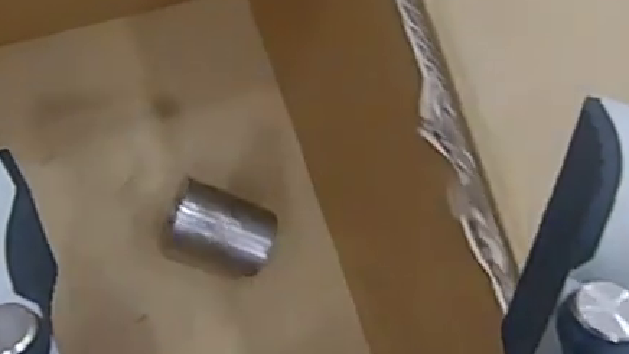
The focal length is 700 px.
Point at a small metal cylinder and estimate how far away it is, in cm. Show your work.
Position in the image: (221, 229)
Endpoints: (169, 213), (274, 252)
Span in the image = sqrt((274 - 169)^2 + (252 - 213)^2) = 112 px
Actual span: about 5.7 cm
Distance from the camera = focal length * actual span / span in the image = 700 * 5.7 / 112 = 35.6 cm
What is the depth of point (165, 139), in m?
0.375
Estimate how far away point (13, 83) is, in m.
0.353
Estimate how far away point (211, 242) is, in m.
0.357
